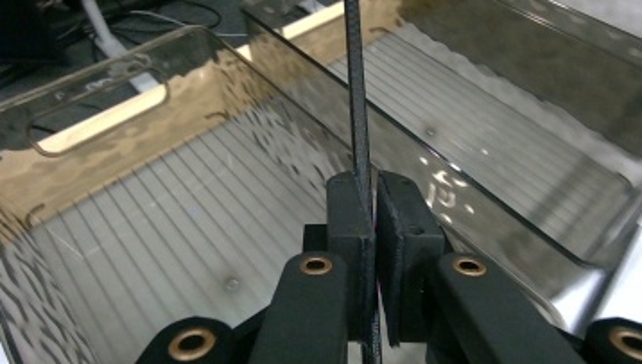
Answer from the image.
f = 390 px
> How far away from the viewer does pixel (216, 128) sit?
Approximately 298 mm.
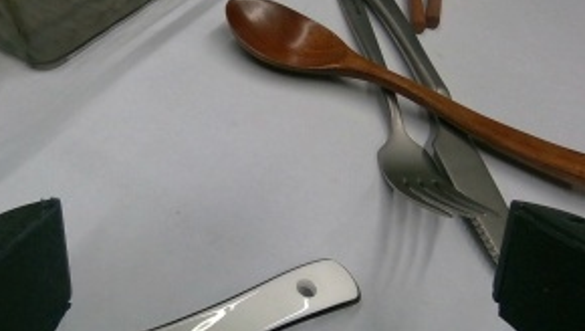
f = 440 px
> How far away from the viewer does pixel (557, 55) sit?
Approximately 256 mm.
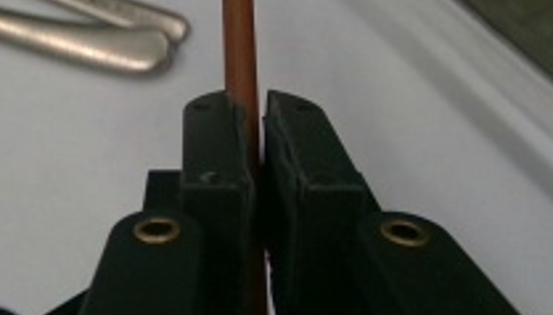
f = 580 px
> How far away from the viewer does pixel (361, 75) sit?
Approximately 191 mm.
